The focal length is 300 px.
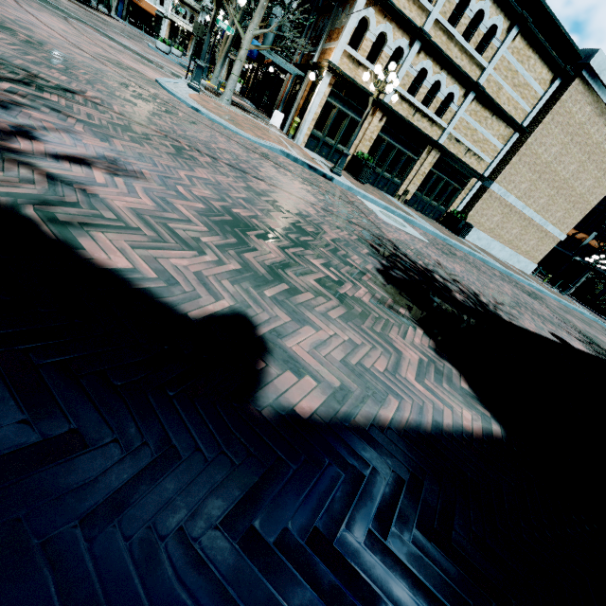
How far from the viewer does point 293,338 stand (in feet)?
6.47

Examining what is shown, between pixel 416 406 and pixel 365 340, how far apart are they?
0.62 metres

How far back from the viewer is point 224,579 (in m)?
0.88

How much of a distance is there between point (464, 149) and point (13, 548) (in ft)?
67.7

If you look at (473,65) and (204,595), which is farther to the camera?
(473,65)

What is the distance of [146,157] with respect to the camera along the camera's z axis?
3.37 metres

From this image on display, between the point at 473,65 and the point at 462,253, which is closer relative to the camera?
the point at 462,253

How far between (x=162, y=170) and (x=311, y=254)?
1851 mm

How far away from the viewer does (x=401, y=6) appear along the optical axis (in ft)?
40.6

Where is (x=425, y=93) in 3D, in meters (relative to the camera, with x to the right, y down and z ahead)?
(5.88, -10.06, 14.54)

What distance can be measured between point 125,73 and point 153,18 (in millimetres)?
54910

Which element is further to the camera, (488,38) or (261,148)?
(488,38)

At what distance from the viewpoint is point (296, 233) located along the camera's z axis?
12.5ft

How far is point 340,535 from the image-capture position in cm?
113

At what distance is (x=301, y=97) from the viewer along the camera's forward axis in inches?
625

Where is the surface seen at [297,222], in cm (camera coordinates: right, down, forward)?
(-7, -111, 419)

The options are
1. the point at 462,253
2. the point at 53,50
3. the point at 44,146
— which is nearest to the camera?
the point at 44,146

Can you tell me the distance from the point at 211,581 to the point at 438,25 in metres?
18.7

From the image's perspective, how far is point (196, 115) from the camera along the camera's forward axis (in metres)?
7.51

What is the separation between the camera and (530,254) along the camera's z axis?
22.9 meters

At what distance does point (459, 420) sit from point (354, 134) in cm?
1079

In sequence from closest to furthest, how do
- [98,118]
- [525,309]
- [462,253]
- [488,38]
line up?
[98,118] < [525,309] < [462,253] < [488,38]

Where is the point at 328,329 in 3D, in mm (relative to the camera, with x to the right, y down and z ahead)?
(189, 196, 2281)
